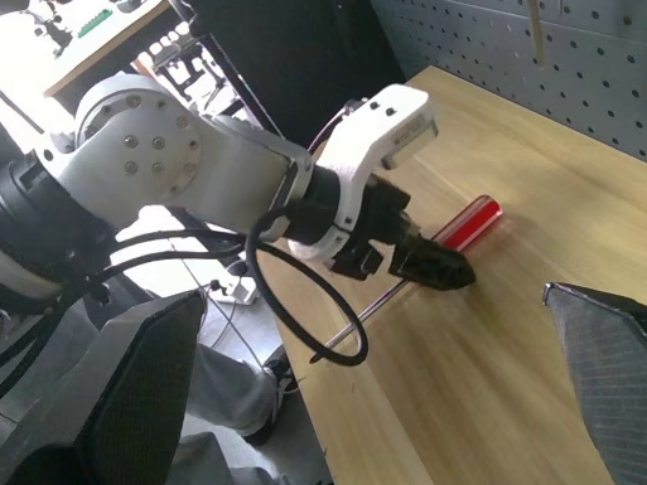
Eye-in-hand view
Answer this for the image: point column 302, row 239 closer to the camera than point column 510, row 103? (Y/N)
Y
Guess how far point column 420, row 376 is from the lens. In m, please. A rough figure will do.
0.32 metres
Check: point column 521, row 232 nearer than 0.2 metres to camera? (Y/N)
N
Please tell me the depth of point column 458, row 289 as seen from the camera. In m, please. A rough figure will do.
0.35 metres
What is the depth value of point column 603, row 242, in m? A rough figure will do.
0.31 metres
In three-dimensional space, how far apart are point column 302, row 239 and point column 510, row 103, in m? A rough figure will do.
0.29 metres
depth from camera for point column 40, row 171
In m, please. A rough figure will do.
0.23 metres
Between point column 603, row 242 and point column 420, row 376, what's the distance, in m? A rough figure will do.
0.15 metres
